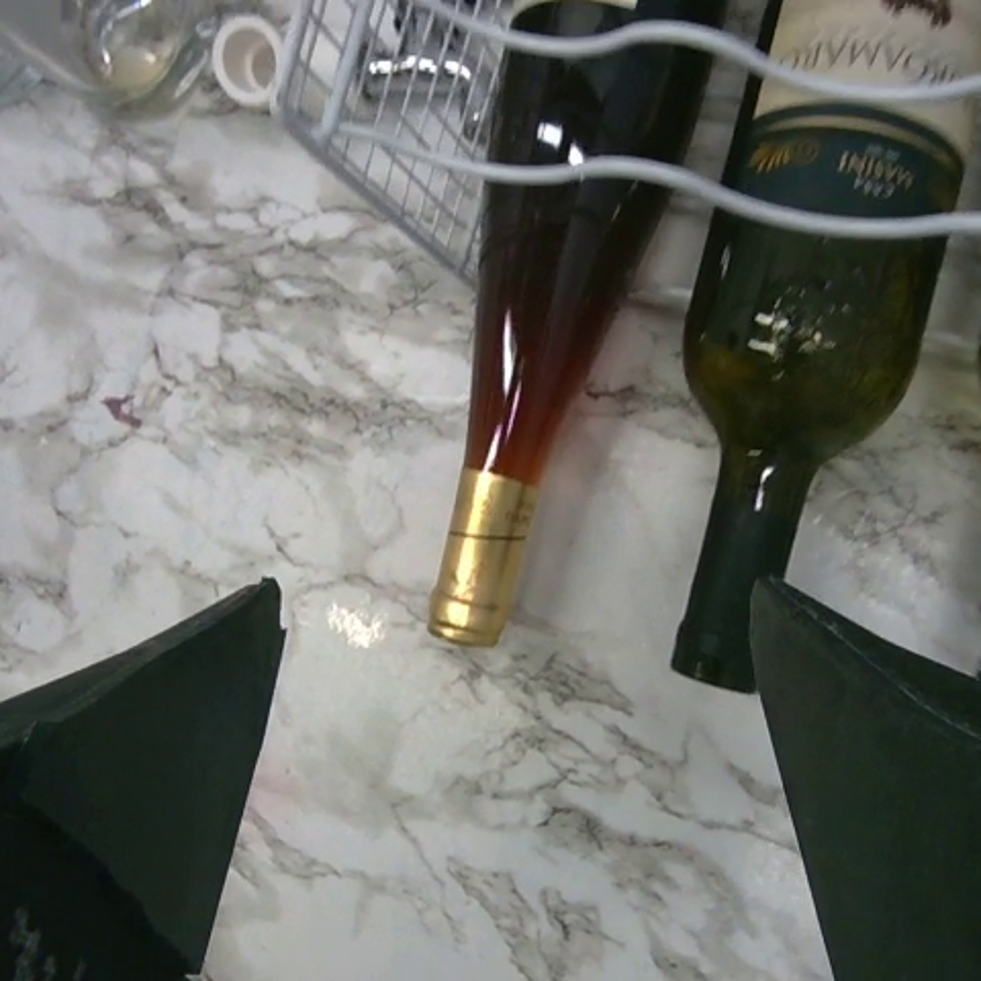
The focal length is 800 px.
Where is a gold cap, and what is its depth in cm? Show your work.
Pixel: (471, 597)
Edges: (461, 644), (501, 477)
Size in pixels = sqrt((501 - 461)^2 + (644 - 477)^2) = 172 px
True size: about 6.2 cm
Distance from the camera = focal length * true size / size in pixels = 800 * 6.2 / 172 = 28.8 cm
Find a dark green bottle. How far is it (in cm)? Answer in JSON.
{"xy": [804, 336], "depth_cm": 23.7}
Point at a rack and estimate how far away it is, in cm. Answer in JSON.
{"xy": [385, 90], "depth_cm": 35.2}
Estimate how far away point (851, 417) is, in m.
0.24
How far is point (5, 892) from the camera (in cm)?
7.4
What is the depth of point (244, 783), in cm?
13.0
